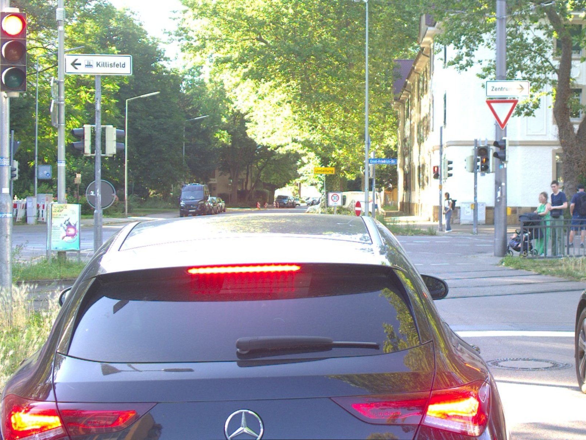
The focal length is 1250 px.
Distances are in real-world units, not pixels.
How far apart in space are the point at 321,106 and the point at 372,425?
59.8 metres

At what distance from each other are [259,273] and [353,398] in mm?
594

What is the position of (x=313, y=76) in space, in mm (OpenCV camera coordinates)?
(1078, -7614, 66833)

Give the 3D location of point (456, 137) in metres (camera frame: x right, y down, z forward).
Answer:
(8.00, -3.99, 61.15)

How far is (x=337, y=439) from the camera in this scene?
3.56 metres

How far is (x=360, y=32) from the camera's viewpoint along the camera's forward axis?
63251 millimetres

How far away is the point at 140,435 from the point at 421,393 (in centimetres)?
84

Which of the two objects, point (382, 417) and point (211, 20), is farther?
point (211, 20)

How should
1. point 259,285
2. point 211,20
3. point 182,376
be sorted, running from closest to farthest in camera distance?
point 182,376, point 259,285, point 211,20

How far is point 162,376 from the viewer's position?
151 inches

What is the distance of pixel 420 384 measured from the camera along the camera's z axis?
377 centimetres

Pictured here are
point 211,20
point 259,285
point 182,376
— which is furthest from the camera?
point 211,20

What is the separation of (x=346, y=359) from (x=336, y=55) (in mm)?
57774

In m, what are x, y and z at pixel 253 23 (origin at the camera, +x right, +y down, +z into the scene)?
(-2.11, -10.50, 67.49)

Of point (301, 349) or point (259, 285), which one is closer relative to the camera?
point (301, 349)

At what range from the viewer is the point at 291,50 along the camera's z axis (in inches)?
2452

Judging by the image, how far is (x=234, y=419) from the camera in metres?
3.59

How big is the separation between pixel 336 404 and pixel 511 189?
2199 inches

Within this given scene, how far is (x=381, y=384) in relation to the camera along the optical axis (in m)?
3.75

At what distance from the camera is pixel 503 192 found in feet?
192

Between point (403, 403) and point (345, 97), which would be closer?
point (403, 403)

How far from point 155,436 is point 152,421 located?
15cm

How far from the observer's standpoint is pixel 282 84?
69.8 m
